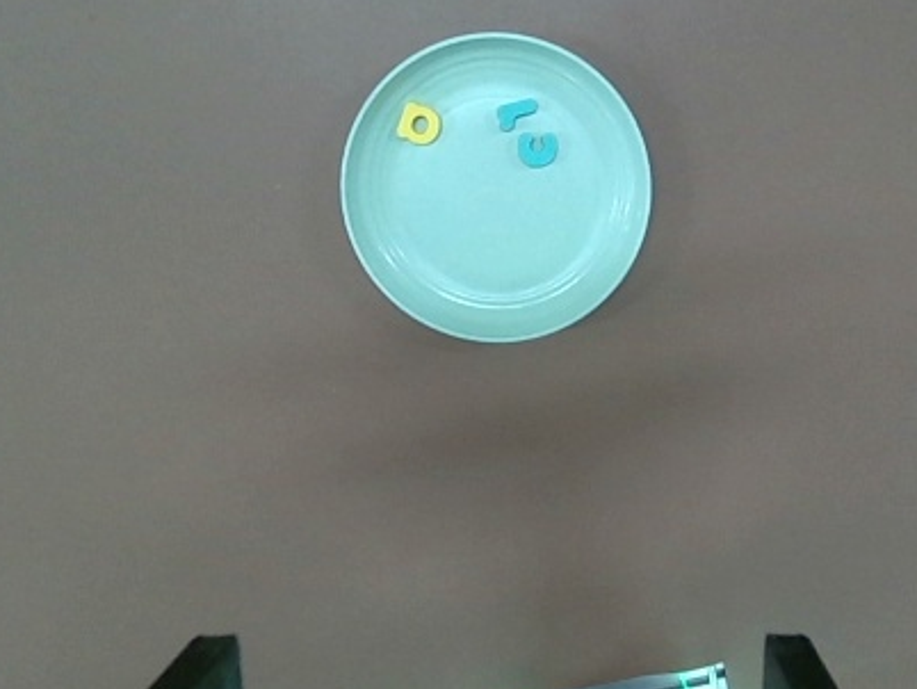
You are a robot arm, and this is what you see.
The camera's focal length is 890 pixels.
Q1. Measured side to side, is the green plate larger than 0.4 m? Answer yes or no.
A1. no

